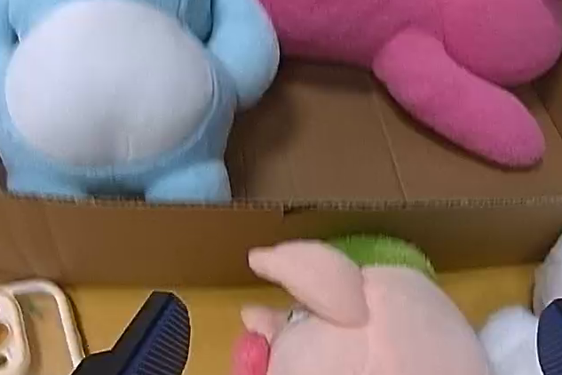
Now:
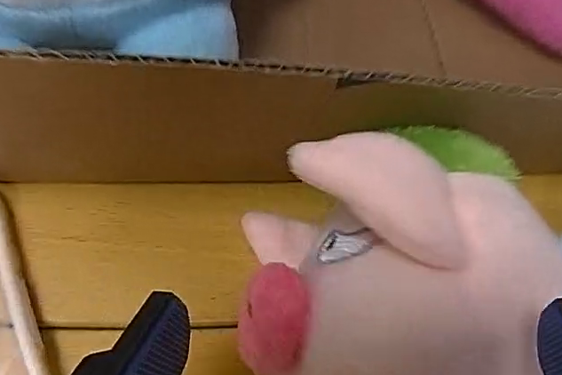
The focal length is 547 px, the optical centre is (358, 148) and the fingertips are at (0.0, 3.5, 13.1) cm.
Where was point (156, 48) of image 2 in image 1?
[171, 194]
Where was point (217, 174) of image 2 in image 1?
[220, 280]
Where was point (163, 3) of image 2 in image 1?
[173, 162]
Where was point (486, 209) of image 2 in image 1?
[389, 288]
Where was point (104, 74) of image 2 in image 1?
[137, 214]
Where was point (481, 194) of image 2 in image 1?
[388, 278]
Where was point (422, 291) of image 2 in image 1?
[345, 343]
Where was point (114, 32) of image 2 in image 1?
[143, 183]
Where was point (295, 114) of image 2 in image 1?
[265, 235]
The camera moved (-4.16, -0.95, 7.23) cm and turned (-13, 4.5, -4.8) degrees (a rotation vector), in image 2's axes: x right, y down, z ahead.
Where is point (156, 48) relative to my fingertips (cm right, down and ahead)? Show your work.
Same point in image 1: (171, 194)
Lens distortion: significant, but it mostly cancels in the depth
Corrected for the turn = (171, 194) rotated by (13, -4.5, 4.8) degrees = (121, 50)
Disparity in x = 121 - 156 = -35 px
Pixels from centre = 121 - 358 = -237 px
Depth = (focal length * move right - pixels from centre * move ahead) / disparity = (547 * (-4.16) - (-237) * 7.23) / (-35) = (-2275.52 - (-1713.51)) / (-35) = -562.01 / (-35) = 16.1 cm
Right of the camera ≈ -6.3 cm
Down from the camera ≈ -3.2 cm
Offset = (right, down, depth) - fingertips = (-6.3, -3.2, 16.1) - (0.0, 3.5, 13.1) = (-6.3, -6.7, 3.0) cm
Would closing now pinch that exact spot? no
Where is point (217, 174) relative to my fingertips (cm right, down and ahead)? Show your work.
Same point in image 1: (220, 280)
Lens distortion: too large to triangulate
Depth ≈ 18.7 cm
Right of the camera ≈ -5.0 cm
Down from the camera ≈ 0.9 cm
Offset = (right, down, depth) - fingertips = (-5.0, 0.9, 18.7) - (0.0, 3.5, 13.1) = (-5.0, -2.6, 5.6) cm
Would closing now pinch that exact spot? no
